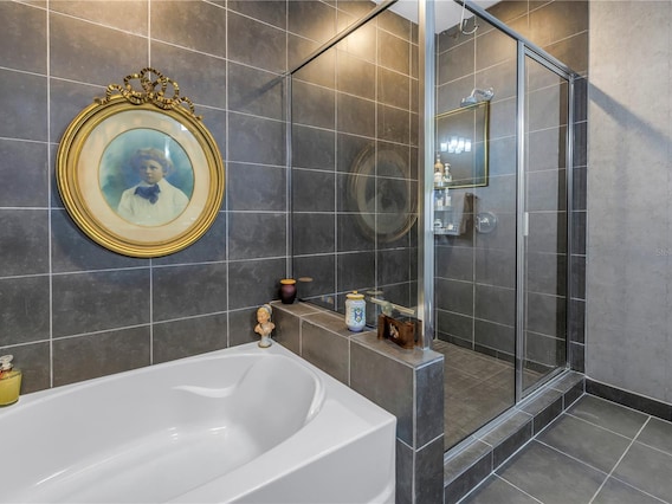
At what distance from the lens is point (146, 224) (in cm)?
154

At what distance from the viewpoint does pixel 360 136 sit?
207cm

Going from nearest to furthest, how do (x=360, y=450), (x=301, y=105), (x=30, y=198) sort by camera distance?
(x=360, y=450) → (x=30, y=198) → (x=301, y=105)

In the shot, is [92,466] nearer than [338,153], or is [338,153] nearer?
[92,466]

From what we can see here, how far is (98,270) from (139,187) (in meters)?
0.42

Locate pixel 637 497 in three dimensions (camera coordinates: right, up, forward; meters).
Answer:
(1.20, -0.98, 1.40)

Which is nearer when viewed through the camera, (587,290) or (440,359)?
(440,359)

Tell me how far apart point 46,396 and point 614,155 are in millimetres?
3148

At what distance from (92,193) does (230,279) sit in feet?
2.46

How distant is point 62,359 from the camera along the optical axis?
138cm

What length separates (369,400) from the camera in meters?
1.29

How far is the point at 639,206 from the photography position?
200cm

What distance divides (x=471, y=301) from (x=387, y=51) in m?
1.71

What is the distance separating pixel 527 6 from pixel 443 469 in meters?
2.93

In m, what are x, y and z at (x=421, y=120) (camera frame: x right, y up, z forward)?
(0.33, 0.51, 1.31)

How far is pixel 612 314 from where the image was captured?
214 centimetres

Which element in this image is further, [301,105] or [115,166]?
[301,105]

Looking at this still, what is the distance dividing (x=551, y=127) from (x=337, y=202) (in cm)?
145

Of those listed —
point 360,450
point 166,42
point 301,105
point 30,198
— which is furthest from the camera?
point 301,105

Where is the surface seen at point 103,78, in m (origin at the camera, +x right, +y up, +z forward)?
(-1.03, 0.76, 1.42)

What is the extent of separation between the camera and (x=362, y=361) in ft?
4.39

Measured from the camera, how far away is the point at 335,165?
205 cm

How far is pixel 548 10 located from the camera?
2.32 metres
